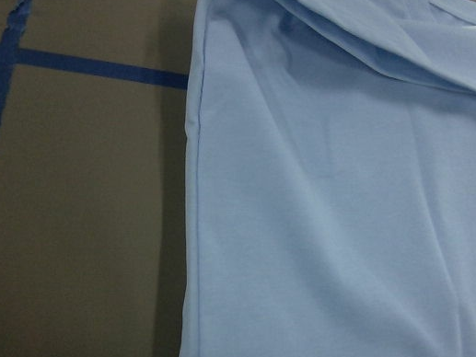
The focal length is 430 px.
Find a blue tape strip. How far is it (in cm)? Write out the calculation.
Location: (30, 57)
Edge pixels: (17, 55), (186, 82)
Apparent size = sqrt((186 - 17)**2 + (82 - 55)**2) = 171 px
Real size ~ 8.9 cm
Distance from the camera = focal length * real size / apparent size = 430 * 8.9 / 171 = 22.4 cm
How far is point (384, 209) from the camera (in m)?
0.238
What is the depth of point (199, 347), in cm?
18.6
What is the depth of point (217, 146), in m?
0.227
